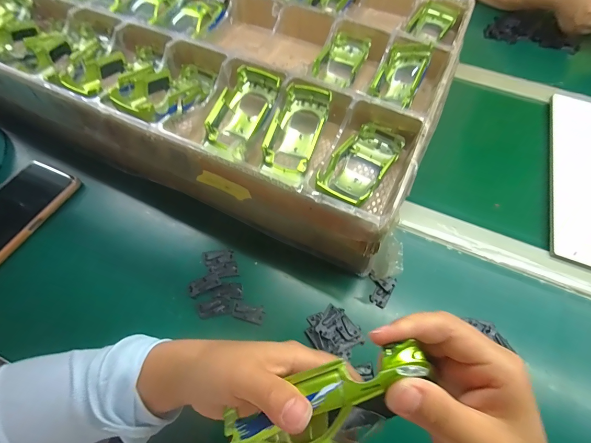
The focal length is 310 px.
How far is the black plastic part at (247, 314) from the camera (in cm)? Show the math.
Endpoints: (232, 309), (263, 317)
Real span ≈ 3.3 cm
Span in pixels = √((263 − 232)² + (317 − 309)²) = 32 px
Distance from the camera = focal length × real span / span in pixels = 310 × 3.3 / 32 = 32.0 cm
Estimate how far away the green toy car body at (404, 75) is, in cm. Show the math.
Endpoints: (415, 43), (388, 101)
Real span ≈ 8.4 cm
Span in pixels = √((415 − 388)² + (101 − 43)²) = 64 px
Distance from the camera = focal length × real span / span in pixels = 310 × 8.4 / 64 = 40.7 cm
